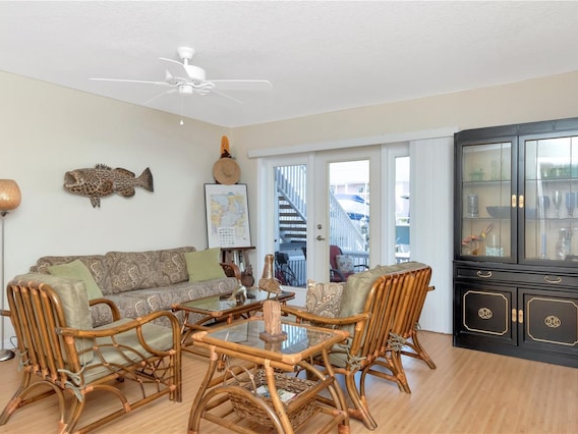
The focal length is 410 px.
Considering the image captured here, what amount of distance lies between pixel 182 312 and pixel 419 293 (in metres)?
2.28

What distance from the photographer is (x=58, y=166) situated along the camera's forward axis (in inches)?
162

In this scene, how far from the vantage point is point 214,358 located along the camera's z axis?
2.18 metres

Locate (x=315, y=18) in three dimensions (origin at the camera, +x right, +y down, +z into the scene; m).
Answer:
(0.18, -1.34, 2.77)

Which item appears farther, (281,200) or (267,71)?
(281,200)

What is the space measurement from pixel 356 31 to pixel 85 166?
3105 mm

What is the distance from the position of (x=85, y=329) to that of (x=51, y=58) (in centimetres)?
247

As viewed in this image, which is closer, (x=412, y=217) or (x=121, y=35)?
(x=121, y=35)

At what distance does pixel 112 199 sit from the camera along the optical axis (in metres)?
4.58

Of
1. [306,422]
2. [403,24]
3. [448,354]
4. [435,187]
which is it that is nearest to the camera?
[306,422]

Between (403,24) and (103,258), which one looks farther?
(103,258)

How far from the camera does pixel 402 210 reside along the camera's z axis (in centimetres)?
493

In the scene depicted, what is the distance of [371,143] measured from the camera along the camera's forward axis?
492cm

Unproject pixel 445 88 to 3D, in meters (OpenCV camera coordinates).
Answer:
(1.62, -1.33, 4.31)

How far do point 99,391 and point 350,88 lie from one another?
11.7 feet

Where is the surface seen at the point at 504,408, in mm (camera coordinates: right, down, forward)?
(1365, 1212, 2654)

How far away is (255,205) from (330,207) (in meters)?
1.16

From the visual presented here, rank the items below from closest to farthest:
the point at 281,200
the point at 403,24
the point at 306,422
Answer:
the point at 306,422, the point at 403,24, the point at 281,200

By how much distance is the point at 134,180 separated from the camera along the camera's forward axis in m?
4.77

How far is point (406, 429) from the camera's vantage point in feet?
7.75

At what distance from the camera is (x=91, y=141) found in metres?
4.37

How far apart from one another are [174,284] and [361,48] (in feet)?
10.4

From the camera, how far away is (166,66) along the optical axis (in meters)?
3.60
